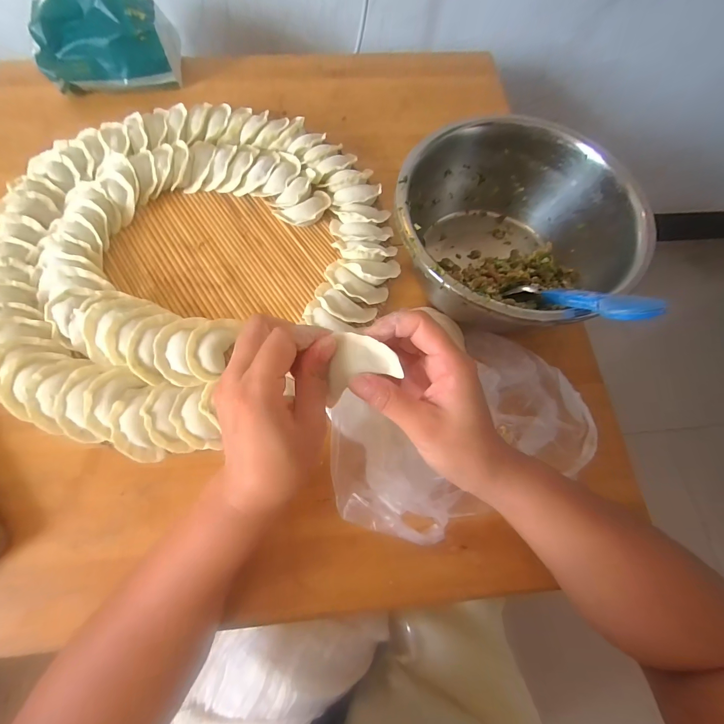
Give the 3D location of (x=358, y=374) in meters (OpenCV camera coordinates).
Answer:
(-0.002, 0.008, 0.223)

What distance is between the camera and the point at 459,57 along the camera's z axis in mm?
514

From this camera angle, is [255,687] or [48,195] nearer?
[255,687]

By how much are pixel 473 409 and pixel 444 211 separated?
0.279 metres

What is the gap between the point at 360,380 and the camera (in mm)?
223

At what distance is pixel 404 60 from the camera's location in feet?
1.663

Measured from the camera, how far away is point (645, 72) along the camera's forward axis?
1.363m

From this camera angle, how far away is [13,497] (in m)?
0.296

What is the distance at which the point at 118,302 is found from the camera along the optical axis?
0.323 metres

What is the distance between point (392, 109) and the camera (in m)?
0.473

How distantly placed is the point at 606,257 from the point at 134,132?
0.520 m

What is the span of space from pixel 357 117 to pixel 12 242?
40.8 cm

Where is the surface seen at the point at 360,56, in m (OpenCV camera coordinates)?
(-0.003, -0.434, 0.509)

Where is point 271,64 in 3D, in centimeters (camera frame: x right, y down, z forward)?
(-12.5, -41.0, 49.5)

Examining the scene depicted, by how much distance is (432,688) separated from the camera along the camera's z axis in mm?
377

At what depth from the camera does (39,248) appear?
0.352 m

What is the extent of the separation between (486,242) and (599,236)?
10.7 centimetres

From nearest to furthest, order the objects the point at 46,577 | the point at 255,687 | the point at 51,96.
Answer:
the point at 46,577
the point at 255,687
the point at 51,96

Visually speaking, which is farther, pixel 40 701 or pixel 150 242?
pixel 150 242

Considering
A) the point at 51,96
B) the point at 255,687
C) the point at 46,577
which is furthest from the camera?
the point at 51,96

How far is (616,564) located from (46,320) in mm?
484

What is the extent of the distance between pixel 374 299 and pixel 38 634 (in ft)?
1.232
